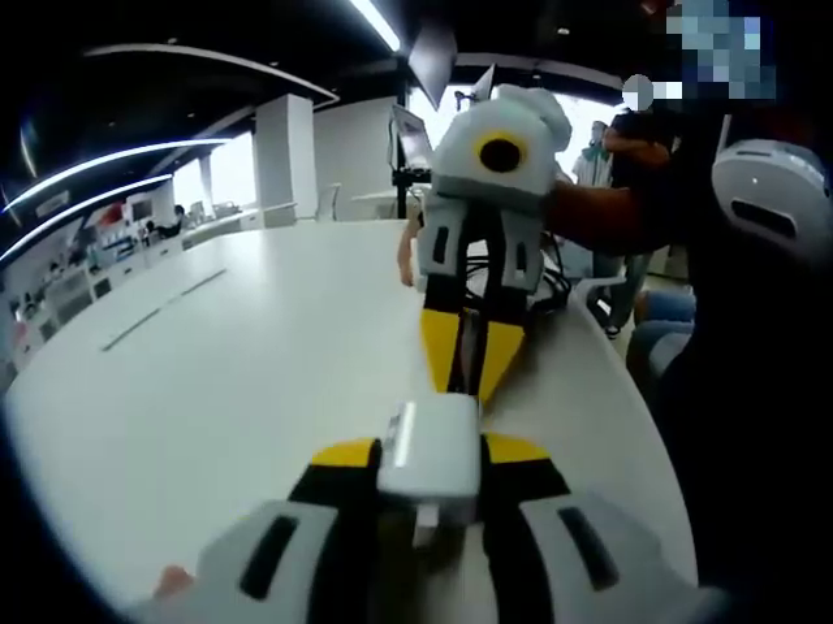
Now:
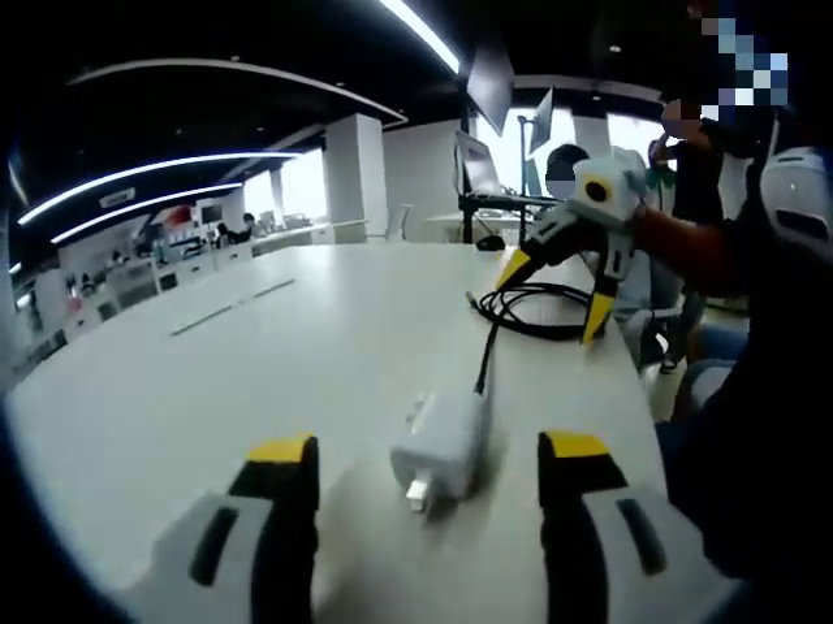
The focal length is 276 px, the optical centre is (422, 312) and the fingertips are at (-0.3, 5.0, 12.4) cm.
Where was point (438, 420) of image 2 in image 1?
[427, 441]
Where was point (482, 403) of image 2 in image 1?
[473, 405]
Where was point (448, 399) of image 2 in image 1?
[430, 411]
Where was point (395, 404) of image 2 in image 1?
[350, 406]
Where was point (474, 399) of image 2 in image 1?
[462, 403]
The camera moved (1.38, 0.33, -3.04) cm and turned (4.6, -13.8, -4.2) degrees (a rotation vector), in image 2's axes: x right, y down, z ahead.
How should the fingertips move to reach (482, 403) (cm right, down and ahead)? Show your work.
Same point in image 1: (473, 405)
Lens distortion: small
Without the rotation = (473, 405) rotated by (-4.6, 13.8, 4.2) degrees = (541, 445)
Shift in x = 541 − 482 = 59 px
Pixels from centre = 541 − 422 = 119 px
Depth = (focal length × move right − pixels from centre × move ahead) / shift = (276 × 1.38 − 119 × (-3.04)) / 59 = (380.88 − (-361.76)) / 59 = 742.64 / 59 = 12.6 cm
Right of the camera ≈ 2.9 cm
Down from the camera ≈ 4.4 cm
From the fingertips = (right, down, depth) − fingertips = (2.9, 4.4, 12.6) − (-0.3, 5.0, 12.4) = (3.2, -0.6, 0.2) cm
Would the fingertips close on that exact spot? maybe
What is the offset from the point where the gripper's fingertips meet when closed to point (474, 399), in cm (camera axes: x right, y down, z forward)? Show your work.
Same point in image 1: (462, 403)
Lens distortion: small
Without the rotation = (462, 403) rotated by (-4.6, 13.8, 4.2) degrees = (528, 441)
Shift in x = 528 − 474 = 54 px
Pixels from centre = 528 − 422 = 106 px
Depth = (focal length × move right − pixels from centre × move ahead) / shift = (276 × 1.38 − 106 × (-3.04)) / 54 = (380.88 − (-322.24)) / 54 = 703.12 / 54 = 13.0 cm
Right of the camera ≈ 2.6 cm
Down from the camera ≈ 4.3 cm
From the fingertips = (right, down, depth) − fingertips = (2.6, 4.3, 13.0) − (-0.3, 5.0, 12.4) = (2.9, -0.7, 0.6) cm
Would the fingertips close on that exact spot? maybe
